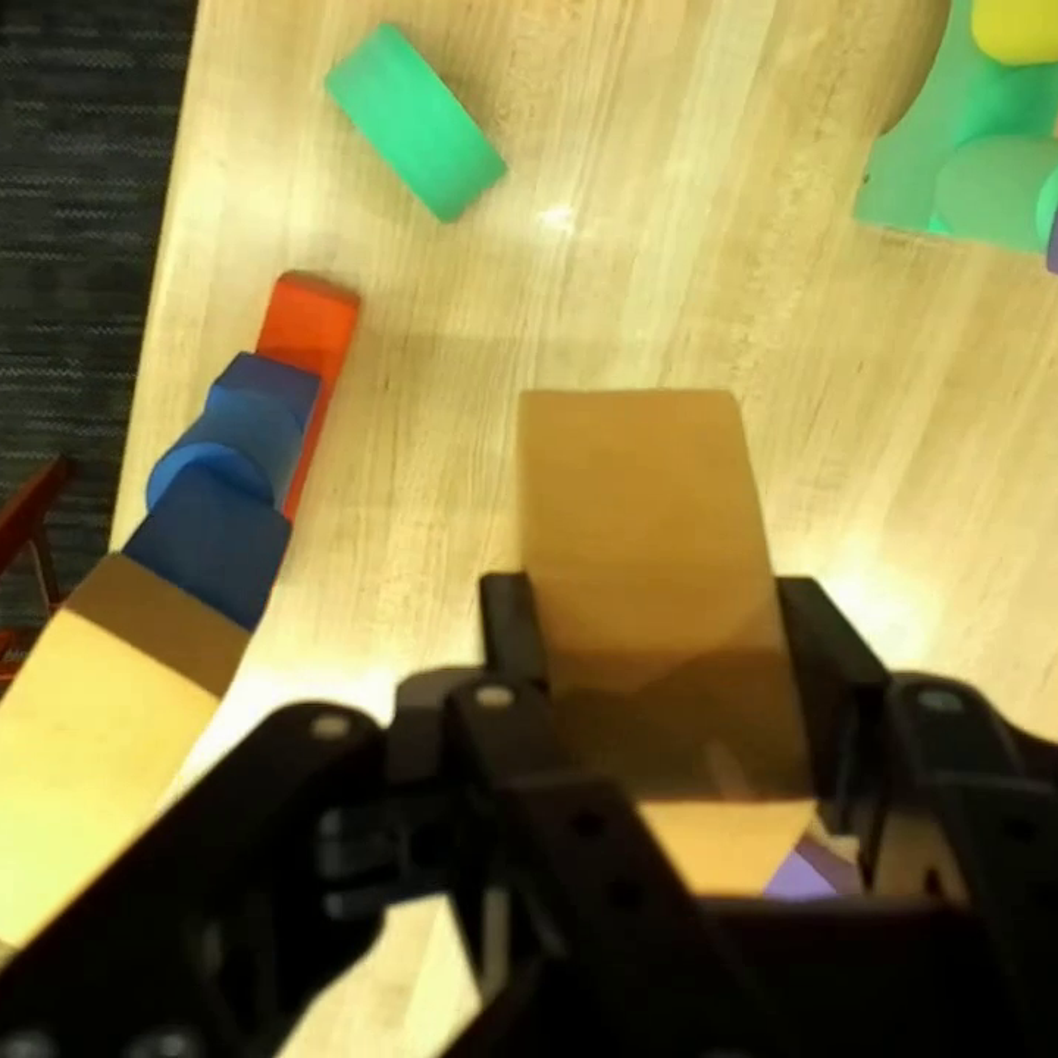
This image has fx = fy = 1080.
farther item, the yellow block at (110, 703) vs the green half-round block at (410, 119) - the green half-round block
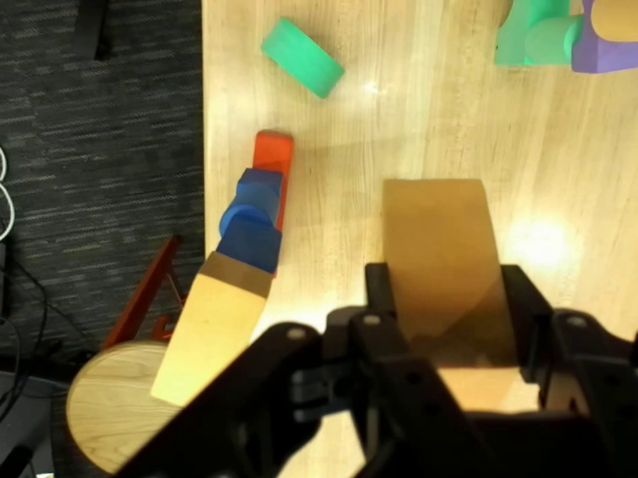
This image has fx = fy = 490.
farther item, the green half-round block at (291, 49) vs the yellow block at (630, 21) - the green half-round block
